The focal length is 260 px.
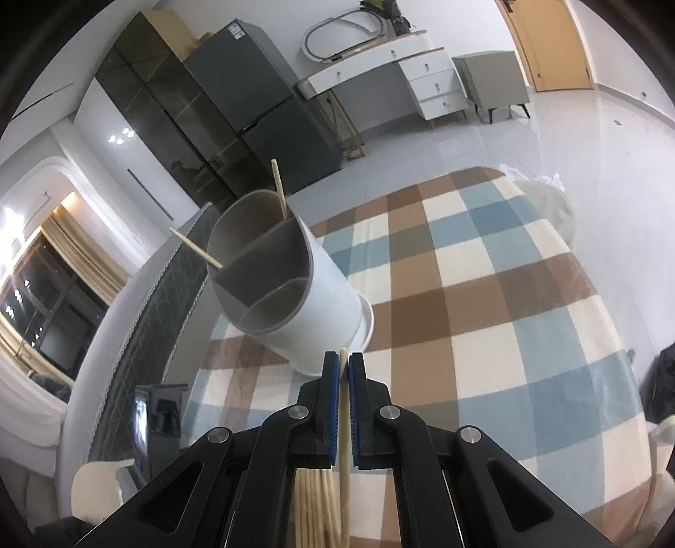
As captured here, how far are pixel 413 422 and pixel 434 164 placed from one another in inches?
54.28

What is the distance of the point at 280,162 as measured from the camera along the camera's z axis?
5.402 ft

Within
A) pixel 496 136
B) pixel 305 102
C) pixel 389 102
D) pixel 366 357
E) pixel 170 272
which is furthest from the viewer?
pixel 389 102

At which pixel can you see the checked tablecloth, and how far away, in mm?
[484, 295], 241 mm

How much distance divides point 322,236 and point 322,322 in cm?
28.5

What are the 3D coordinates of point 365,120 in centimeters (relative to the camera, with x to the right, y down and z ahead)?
(18.1, -146.1, 185.7)

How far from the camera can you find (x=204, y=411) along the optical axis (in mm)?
337

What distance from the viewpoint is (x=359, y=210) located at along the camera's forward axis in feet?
1.543

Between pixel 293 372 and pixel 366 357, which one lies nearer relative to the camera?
pixel 366 357

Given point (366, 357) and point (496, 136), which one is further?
point (496, 136)

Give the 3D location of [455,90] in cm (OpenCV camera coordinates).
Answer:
(73.4, -133.1, 120.9)

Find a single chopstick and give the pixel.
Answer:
[344, 426]

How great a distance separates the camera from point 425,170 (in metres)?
1.167

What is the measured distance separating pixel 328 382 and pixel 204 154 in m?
2.222

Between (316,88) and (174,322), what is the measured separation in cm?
154.5

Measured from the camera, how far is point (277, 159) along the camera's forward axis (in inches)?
64.02

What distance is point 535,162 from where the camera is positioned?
2.652 feet

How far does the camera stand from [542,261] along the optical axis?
222mm

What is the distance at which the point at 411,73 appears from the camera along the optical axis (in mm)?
1162
